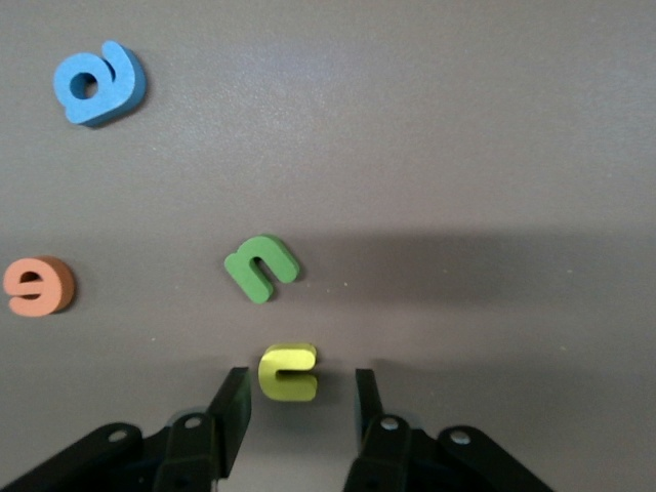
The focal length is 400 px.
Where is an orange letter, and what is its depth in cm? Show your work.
Position in the image: (37, 286)
Edge pixels: (39, 256), (39, 316)
Size in pixels = 316 - 256 = 60 px
Real size ≈ 2.5 cm
Depth = focal length × real size / size in pixels = 400 × 2.5 / 60 = 16.7 cm
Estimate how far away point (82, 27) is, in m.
0.158
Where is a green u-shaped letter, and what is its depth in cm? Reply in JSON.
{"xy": [246, 269], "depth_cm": 16.1}
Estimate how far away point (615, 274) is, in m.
0.161
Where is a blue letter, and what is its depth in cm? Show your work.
Position in the image: (100, 82)
Edge pixels: (59, 101), (141, 67)
Size in pixels = √((141 - 59)² + (101 - 67)²) = 89 px
Real size ≈ 3.5 cm
Depth = focal length × real size / size in pixels = 400 × 3.5 / 89 = 15.7 cm
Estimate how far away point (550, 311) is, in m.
0.165
